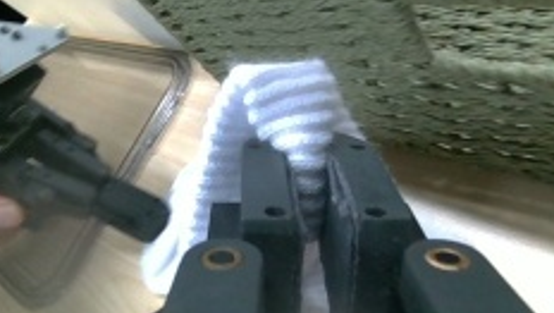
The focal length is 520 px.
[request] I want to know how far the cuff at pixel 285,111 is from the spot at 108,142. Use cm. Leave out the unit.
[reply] 30.3
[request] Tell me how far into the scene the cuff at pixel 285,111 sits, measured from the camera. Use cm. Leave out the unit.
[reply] 10.3
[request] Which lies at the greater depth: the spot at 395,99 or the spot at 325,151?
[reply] spot at 395,99
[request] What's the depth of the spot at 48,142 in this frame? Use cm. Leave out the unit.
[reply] 29.7
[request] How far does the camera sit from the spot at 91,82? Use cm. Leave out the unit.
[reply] 43.3
